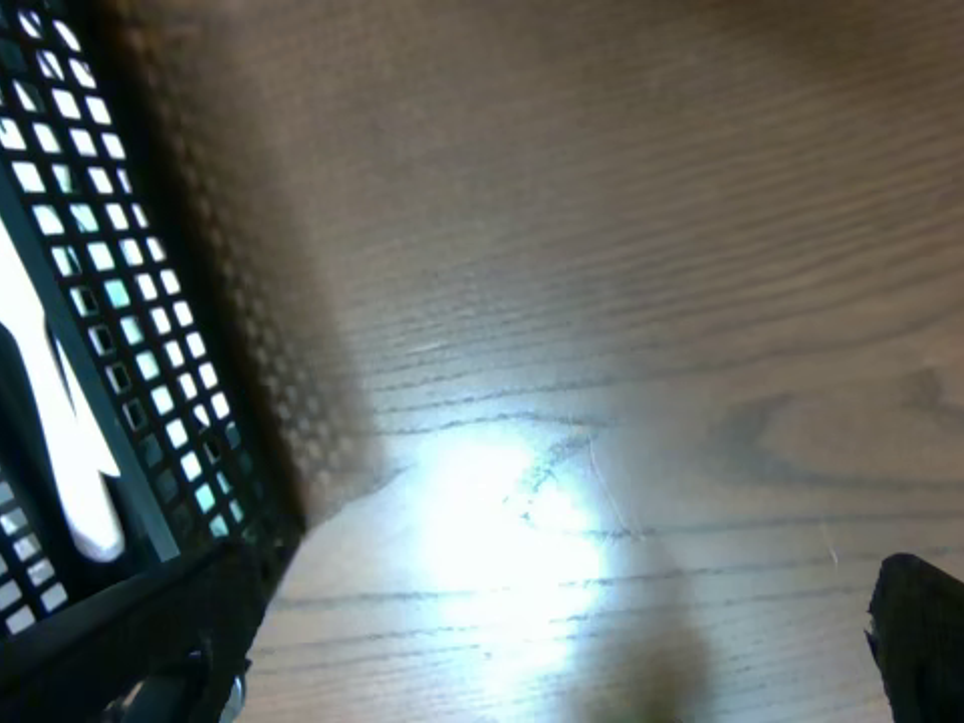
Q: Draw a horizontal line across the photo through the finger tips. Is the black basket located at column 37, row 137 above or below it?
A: Above
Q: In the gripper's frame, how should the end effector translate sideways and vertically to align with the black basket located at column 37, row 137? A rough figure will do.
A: 15cm left, then 5cm up
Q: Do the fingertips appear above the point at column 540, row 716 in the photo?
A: Yes
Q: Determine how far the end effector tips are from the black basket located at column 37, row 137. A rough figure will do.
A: Approx. 20cm
